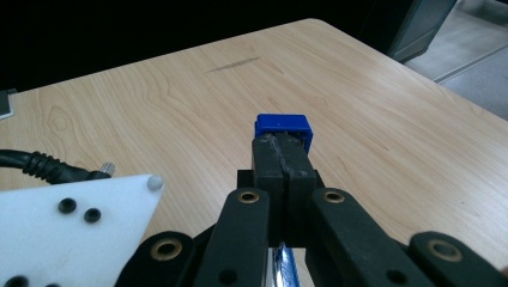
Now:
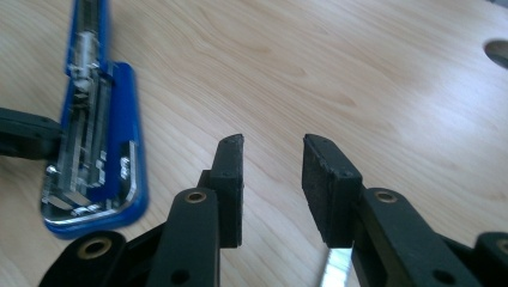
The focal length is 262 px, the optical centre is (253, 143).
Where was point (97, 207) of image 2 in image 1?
out of view
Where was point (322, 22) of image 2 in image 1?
[468, 197]
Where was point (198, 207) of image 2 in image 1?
on the gripper
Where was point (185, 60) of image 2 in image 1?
hidden
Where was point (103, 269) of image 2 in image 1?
on the gripper
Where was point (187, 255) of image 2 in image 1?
on the gripper
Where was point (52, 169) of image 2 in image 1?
out of view
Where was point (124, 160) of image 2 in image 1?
out of view
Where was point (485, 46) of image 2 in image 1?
out of view
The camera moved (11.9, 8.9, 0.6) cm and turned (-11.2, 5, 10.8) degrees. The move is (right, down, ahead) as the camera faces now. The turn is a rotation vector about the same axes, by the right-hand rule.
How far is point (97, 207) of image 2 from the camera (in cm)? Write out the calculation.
Match in image 1: out of view, so can't triangulate
Estimated depth ≈ 14.6 cm
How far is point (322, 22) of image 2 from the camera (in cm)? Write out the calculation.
Match in image 1: (468, 197)
Lens distortion: small
Without the rotation = (468, 197) rotated by (11.2, -5, -10.8) degrees = (432, 107)
Shift in x = 432 − 322 = 110 px
Pixels from centre = 432 − 253 = 179 px
Depth = (focal length × move right − pixels from centre × move ahead) / shift = (262 × 11.9 − 179 × 0.6) / 110 = (3117.8 − 107.4) / 110 = 3010.4 / 110 = 27.4 cm
